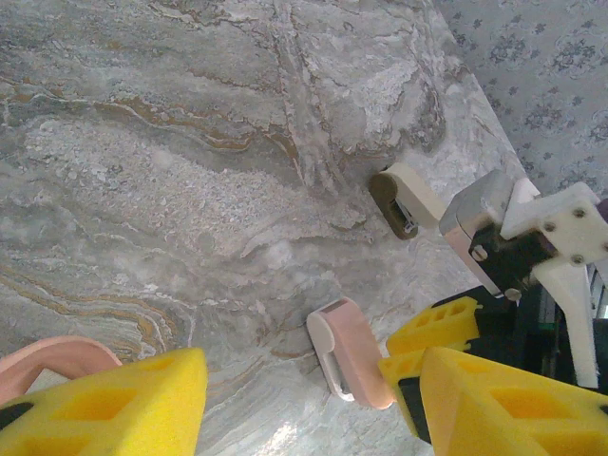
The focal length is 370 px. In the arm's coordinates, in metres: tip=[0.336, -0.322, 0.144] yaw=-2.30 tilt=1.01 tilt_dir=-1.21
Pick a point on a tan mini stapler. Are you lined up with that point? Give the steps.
Tan mini stapler: at (404, 199)
Going straight down, the gripper lands at: (169, 377)
Offset right in the image ≈ 0.161 m
Offset up in the image ≈ 0.137 m
Image right, in the arm's axes = (cos(yaw), sin(yaw)) = (cos(-2.30), sin(-2.30)) = (-0.666, -0.746)
Image up, in the arm's axes = (-sin(yaw), cos(yaw)) = (0.746, -0.666)
Move = offset right * image right + offset up * image up = 0.161 * (-0.666, -0.746) + 0.137 * (0.746, -0.666) = (-0.005, -0.211) m
Goal = tip + move = (0.336, -0.322) + (-0.005, -0.211) = (0.331, -0.533) m
Length of the move = sqrt((-0.005)^2 + (-0.211)^2) = 0.211 m
Lined up (within 0.02 m)? 0.211 >= 0.02, so no
